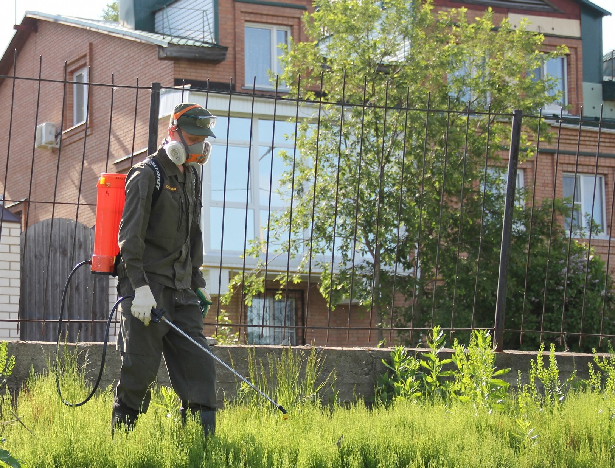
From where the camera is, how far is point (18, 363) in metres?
5.60

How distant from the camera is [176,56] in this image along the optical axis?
1686 centimetres

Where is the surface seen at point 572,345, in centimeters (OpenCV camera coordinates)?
(382, 162, 1159)

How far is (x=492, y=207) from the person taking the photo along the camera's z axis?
13.1 meters

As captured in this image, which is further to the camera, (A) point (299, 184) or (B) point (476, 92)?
(B) point (476, 92)

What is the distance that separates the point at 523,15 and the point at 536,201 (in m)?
7.91

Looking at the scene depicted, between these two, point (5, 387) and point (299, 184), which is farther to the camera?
point (299, 184)

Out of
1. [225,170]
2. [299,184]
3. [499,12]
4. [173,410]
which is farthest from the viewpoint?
[499,12]

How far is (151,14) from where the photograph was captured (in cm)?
1938

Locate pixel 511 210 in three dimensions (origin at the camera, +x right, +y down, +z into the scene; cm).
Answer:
(173, -20, 679)

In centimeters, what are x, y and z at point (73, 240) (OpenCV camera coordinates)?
(-162, 4, 558)

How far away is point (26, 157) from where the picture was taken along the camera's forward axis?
20594mm

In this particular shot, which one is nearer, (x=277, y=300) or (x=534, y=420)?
(x=534, y=420)

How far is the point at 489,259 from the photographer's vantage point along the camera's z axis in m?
12.8

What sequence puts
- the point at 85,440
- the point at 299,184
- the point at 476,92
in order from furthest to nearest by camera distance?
the point at 476,92
the point at 299,184
the point at 85,440

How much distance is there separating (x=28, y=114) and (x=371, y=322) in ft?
55.3

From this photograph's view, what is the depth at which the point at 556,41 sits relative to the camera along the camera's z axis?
2114 cm

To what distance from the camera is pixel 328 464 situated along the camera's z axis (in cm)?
405

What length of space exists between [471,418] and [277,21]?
49.4 feet

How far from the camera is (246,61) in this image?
18.4m

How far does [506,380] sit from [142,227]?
3.48 m

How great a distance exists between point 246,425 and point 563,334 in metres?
3.21

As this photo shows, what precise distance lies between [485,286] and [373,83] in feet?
11.4
